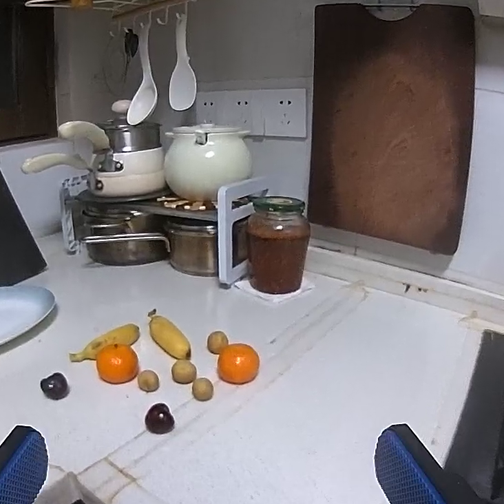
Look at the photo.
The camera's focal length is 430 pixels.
Judging by the image, how wide do you think the jar seen at <278, 229> is?
Around 9.3 centimetres across.
Check the length of the jar seen at <278, 229>.
Around 15.3 centimetres, longest side.
Which is closer to where the photo was taken from, the banana seen at <98, 344> or the jar seen at <278, 229>?
That's the banana.
